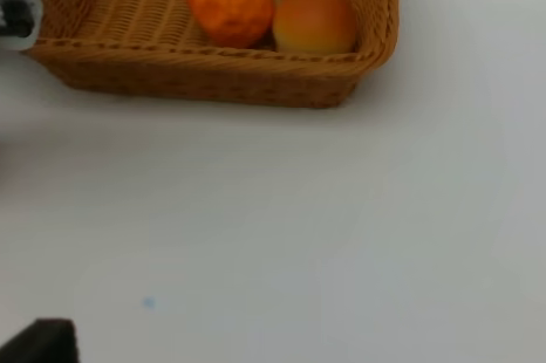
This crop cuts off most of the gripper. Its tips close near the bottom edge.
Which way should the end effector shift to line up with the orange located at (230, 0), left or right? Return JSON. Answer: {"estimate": "left"}
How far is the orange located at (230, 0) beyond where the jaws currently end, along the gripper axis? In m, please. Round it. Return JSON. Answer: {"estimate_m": 0.44}
